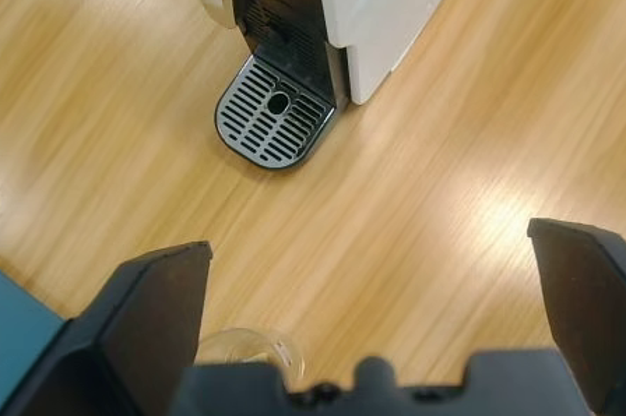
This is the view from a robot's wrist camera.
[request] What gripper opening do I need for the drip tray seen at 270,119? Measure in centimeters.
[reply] 8.4 centimeters
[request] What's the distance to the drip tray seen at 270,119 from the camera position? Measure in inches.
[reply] 13.4 inches.
